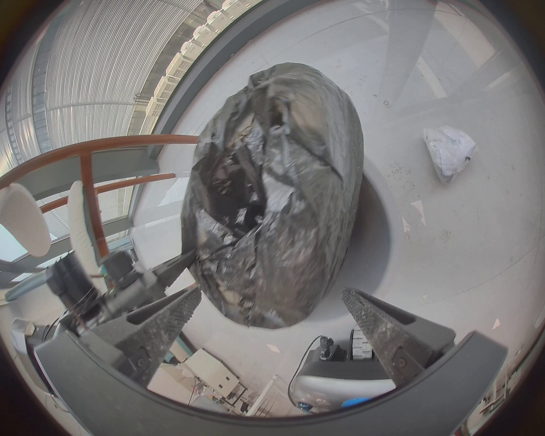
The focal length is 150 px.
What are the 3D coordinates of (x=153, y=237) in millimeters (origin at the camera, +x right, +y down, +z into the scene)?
(-1061, 171, 1101)

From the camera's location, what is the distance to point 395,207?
0.872 ft

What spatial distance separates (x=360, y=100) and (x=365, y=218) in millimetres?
268

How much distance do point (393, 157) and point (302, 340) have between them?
0.715m

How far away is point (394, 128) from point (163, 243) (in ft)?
4.566

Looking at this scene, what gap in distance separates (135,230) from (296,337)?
2.193 metres

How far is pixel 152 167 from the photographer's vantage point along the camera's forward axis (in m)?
0.682

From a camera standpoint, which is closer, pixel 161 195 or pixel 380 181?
pixel 380 181

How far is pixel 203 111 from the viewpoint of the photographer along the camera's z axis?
0.452 m

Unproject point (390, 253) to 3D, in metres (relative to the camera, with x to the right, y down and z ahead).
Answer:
(0.288, 0.085, 0.292)

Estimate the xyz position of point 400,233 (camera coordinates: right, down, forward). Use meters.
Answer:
(0.295, 0.034, 0.272)

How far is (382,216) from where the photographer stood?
0.939ft

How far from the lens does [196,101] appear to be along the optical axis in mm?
456

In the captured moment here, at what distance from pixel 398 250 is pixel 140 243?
2492mm

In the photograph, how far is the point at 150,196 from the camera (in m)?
0.908

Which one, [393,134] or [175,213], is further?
[175,213]

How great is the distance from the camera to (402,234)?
0.270m

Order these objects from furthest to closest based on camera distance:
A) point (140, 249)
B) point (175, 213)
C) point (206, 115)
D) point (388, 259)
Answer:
point (140, 249) → point (175, 213) → point (206, 115) → point (388, 259)

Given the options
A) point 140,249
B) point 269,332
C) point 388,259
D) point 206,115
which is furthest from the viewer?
point 140,249

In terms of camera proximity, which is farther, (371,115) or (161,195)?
(161,195)

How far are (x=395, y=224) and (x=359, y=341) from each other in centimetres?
30.7

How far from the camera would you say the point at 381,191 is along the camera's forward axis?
0.900 ft

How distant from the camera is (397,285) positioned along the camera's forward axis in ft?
0.969
